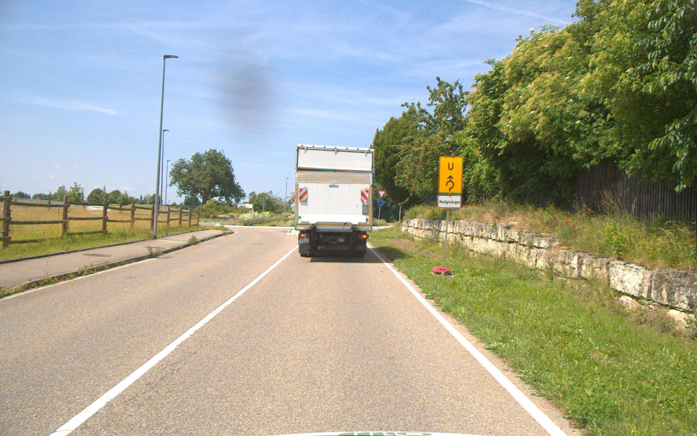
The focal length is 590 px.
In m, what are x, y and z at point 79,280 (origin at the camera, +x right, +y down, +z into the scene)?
(-5.99, 1.36, 12.78)

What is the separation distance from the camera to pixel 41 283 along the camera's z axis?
1144 centimetres

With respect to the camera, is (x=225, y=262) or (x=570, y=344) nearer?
(x=570, y=344)

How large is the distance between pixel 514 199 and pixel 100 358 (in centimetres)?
1911

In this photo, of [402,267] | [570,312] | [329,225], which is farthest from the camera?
[329,225]

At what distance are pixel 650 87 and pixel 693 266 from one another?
2.86m

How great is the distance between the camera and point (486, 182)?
24.8m

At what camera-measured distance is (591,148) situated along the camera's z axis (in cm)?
1488

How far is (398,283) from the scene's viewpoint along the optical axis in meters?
13.7

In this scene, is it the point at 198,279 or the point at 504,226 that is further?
the point at 504,226

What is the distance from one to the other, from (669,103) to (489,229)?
10453 mm

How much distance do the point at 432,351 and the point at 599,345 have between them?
7.49ft

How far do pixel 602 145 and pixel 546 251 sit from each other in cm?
287

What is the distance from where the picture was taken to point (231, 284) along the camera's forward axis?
1305 cm

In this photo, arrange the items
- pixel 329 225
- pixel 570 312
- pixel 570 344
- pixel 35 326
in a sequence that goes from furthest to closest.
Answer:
pixel 329 225, pixel 570 312, pixel 35 326, pixel 570 344

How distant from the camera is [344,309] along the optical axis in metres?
9.88

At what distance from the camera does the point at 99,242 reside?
824 inches

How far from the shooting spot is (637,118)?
34.9 ft

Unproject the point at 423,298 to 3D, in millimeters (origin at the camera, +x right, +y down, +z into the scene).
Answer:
(1334, 1537, 11315)

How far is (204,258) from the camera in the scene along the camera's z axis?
19.6 meters

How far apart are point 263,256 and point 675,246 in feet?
48.9

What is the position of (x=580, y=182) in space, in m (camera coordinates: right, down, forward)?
(6.86, -0.91, 17.78)

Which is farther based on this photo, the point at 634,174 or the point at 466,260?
the point at 466,260
